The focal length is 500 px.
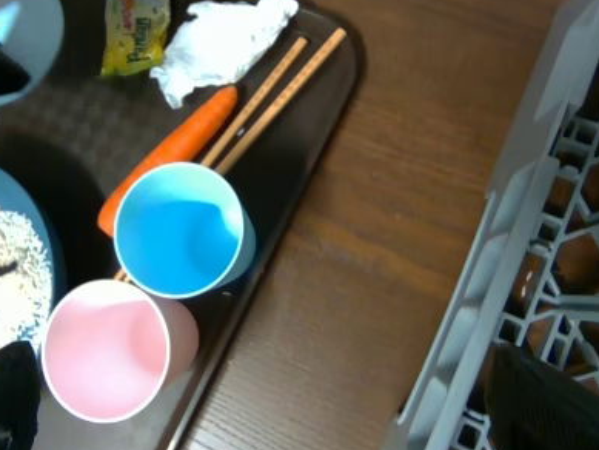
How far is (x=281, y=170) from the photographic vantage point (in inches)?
14.13

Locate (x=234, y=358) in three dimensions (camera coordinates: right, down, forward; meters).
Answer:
(-0.045, 0.092, 0.347)

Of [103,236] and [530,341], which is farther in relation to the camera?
[103,236]

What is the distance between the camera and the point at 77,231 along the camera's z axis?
37.4cm

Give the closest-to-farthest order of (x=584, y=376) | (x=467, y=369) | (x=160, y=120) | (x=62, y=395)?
(x=467, y=369), (x=62, y=395), (x=584, y=376), (x=160, y=120)

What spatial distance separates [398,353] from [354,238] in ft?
0.264

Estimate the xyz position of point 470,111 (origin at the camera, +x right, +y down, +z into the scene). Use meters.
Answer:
(0.118, -0.079, 0.351)

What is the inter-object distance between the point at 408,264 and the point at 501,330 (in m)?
0.068

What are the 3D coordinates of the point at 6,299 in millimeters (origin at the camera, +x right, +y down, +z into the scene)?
(-220, 56, 364)

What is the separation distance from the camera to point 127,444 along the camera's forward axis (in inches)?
13.61

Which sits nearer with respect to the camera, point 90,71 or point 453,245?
point 453,245

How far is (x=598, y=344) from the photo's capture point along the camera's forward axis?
0.310 m

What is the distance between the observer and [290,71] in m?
0.368

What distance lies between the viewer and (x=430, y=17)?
1.199 ft

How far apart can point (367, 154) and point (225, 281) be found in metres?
0.139

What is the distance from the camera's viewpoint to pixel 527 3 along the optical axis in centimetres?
35.7

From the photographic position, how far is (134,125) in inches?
14.98

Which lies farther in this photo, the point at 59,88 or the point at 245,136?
the point at 59,88

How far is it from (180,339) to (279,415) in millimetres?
90

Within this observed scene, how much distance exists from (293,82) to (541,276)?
20.7 centimetres

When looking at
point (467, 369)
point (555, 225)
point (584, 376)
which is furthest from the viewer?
point (555, 225)

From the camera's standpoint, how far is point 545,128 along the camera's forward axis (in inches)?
10.09

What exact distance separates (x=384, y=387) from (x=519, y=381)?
254 millimetres
